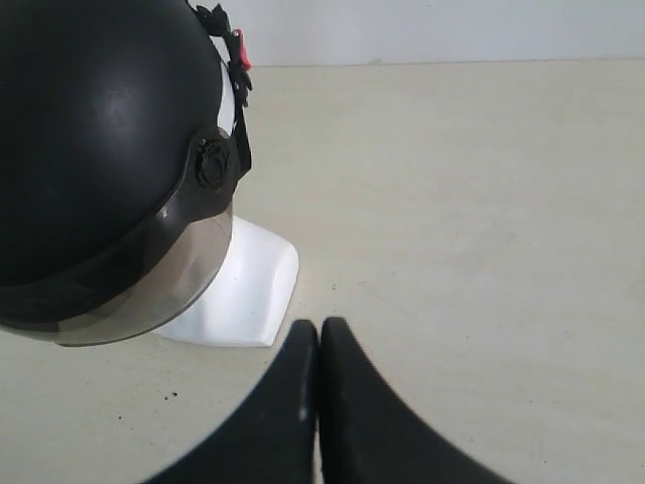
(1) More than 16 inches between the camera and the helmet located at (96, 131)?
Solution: no
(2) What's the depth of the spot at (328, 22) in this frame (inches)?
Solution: around 28.5 inches
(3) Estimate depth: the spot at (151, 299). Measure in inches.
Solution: around 13.0 inches
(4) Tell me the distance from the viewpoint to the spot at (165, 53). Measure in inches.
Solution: around 11.9 inches
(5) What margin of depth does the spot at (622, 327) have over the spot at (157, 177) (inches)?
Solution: around 6.7 inches
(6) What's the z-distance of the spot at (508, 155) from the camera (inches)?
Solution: around 24.0 inches
